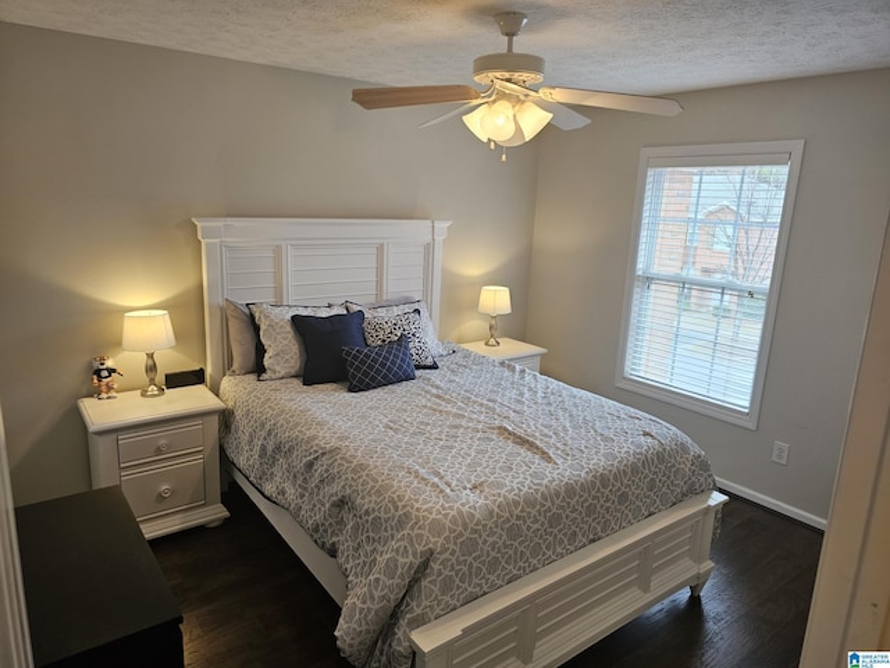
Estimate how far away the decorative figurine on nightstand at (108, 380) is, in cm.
301.0
